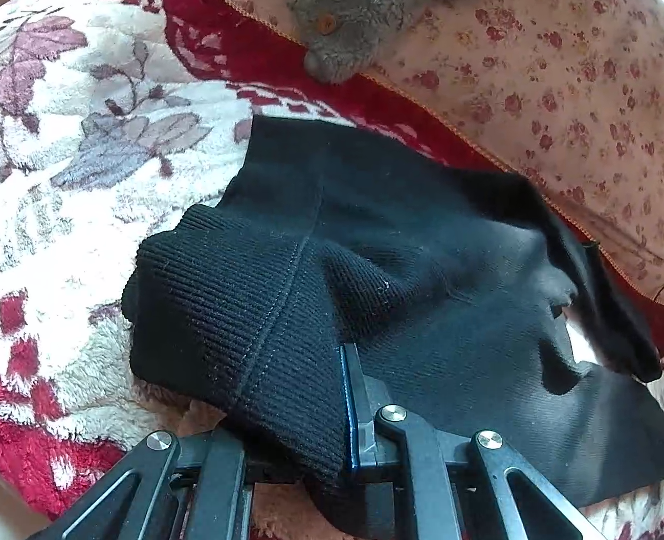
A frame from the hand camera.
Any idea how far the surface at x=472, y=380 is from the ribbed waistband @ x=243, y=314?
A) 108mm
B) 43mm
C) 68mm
A
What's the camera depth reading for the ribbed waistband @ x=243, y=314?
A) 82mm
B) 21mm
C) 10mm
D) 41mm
A
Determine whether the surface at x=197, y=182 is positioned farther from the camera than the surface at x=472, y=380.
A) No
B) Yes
B
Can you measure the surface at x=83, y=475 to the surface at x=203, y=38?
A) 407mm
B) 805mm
A
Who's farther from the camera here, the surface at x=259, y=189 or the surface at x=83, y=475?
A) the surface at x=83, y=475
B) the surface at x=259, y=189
B
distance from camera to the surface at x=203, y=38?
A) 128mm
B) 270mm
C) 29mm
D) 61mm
B
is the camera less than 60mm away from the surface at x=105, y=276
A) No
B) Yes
A
